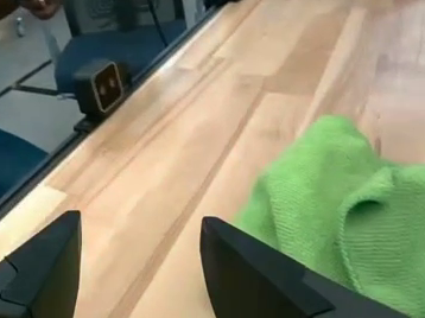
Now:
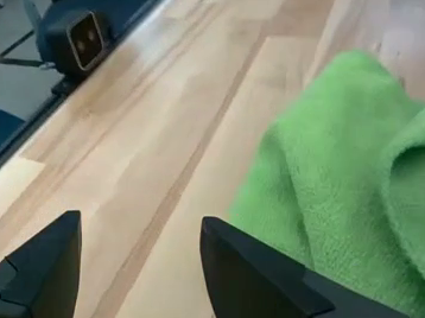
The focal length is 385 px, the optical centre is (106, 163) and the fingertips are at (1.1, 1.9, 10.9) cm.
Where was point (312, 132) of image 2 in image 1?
[293, 182]
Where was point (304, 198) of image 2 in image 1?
[282, 236]
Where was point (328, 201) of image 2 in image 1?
[301, 239]
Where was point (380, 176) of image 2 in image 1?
[338, 222]
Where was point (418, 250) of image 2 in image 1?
[362, 282]
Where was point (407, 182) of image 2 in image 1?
[359, 228]
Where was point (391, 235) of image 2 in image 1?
[345, 269]
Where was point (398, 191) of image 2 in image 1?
[351, 235]
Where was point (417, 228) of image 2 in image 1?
[364, 265]
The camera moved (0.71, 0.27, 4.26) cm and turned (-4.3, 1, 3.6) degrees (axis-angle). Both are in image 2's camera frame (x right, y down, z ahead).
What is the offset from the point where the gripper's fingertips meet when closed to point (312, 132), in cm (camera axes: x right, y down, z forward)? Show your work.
In image 1: (293, 182)
Lens distortion: small
Without the rotation = (293, 182) rotated by (4.3, -1, -3.6) degrees = (285, 142)
Disparity in x = 285 - 312 = -27 px
Pixels from centre = 285 - 106 = 179 px
Depth = (focal length · move right - pixels from centre · move ahead) / disparity = (385 · 0.71 - 179 · 4.26) / (-27) = (273.35 - 762.54) / (-27) = -489.19 / (-27) = 18.1 cm
Right of the camera = (x - centre x) · depth / focal length = (312 - 106) · 18.1 / 385 = 9.7 cm
Down from the camera = (y - centre y) · depth / focal length = (132 - 163) · 18.1 / 385 = -1.5 cm
Offset = (right, down, depth) - fingertips = (9.7, -1.5, 18.1) - (1.1, 1.9, 10.9) = (8.6, -3.4, 7.2) cm
Between the fingers? no
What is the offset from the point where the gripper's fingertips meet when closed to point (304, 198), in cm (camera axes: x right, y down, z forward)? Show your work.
In image 1: (282, 236)
Lens distortion: small
Without the rotation = (282, 236) rotated by (4.3, -1, -3.6) degrees = (275, 195)
Disparity in x = 275 - 304 = -29 px
Pixels from centre = 275 - 106 = 169 px
Depth = (focal length · move right - pixels from centre · move ahead) / disparity = (385 · 0.71 - 169 · 4.26) / (-29) = (273.35 - 719.94) / (-29) = -446.59 / (-29) = 15.4 cm
Right of the camera = (x - centre x) · depth / focal length = (304 - 106) · 15.4 / 385 = 7.9 cm
Down from the camera = (y - centre y) · depth / focal length = (198 - 163) · 15.4 / 385 = 1.4 cm
Offset = (right, down, depth) - fingertips = (7.9, 1.4, 15.4) - (1.1, 1.9, 10.9) = (6.8, -0.5, 4.5) cm
Between the fingers? no
